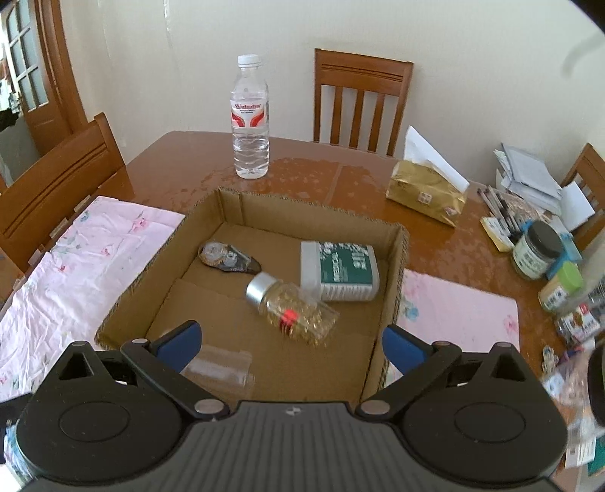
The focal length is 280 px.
Not the pixel distance, the real one: how far is the brown wooden table located at (181, 154) from the green label located at (340, 270), in centimeters? Round it.
~47 centimetres
What is the depth value of the cardboard box located at (242, 211), in centimeters? Round it.
~37 centimetres
How far off is the cardboard box located at (242, 211) from the tissue pack located at (425, 191), in centimeters? Round it.
~28 centimetres
